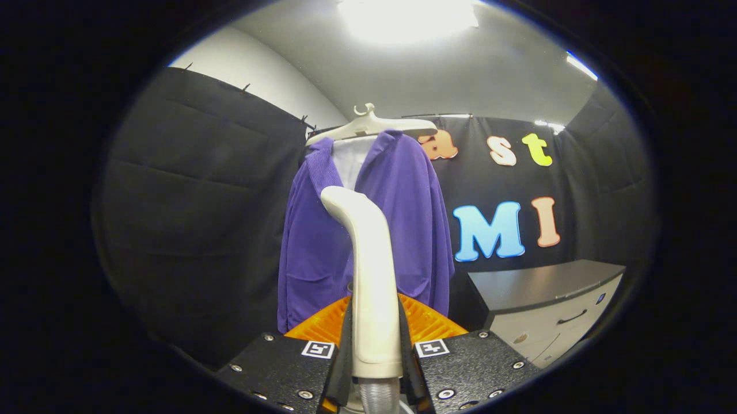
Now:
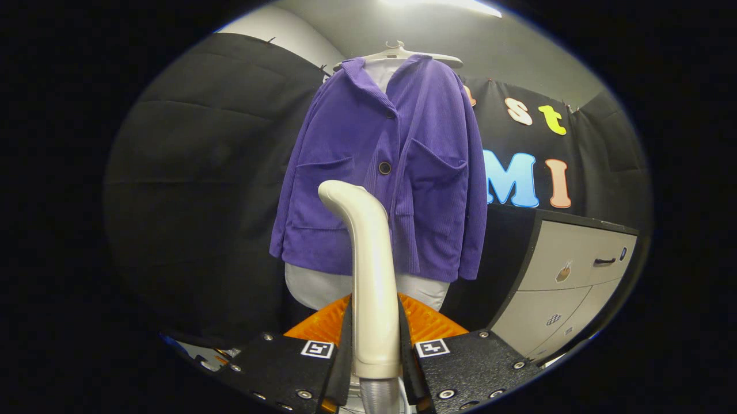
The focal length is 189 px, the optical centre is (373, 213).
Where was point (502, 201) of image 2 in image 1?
[487, 255]
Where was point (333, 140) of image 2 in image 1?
[312, 253]
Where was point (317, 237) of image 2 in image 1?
hidden
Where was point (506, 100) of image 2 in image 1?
[489, 140]
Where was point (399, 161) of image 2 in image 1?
hidden
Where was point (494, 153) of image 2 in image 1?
[477, 208]
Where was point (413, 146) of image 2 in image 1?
hidden
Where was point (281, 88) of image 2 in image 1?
[265, 151]
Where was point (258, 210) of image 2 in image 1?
[258, 277]
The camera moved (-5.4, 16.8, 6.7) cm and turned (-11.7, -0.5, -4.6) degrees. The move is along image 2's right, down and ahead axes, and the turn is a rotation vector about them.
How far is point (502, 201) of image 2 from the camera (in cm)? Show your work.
In image 1: (487, 255)
Lens distortion: too large to triangulate
Depth by eye: about 69.6 cm
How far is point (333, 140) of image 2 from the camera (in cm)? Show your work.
In image 1: (312, 253)
Lens distortion: too large to triangulate
Depth by eye: about 32.7 cm
